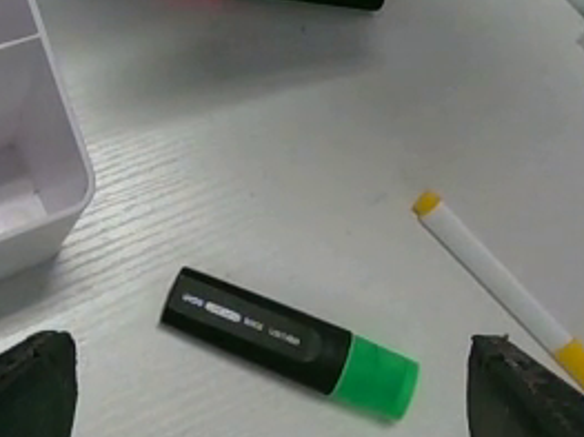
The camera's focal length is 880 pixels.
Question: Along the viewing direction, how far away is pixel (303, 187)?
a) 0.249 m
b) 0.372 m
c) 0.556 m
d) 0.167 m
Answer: b

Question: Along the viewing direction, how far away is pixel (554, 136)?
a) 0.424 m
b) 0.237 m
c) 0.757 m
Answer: a

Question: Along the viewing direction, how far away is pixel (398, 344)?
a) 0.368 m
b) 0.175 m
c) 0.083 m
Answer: a

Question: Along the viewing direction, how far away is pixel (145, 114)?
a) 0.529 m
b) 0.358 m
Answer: b

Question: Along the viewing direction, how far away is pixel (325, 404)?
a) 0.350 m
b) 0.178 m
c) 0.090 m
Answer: a

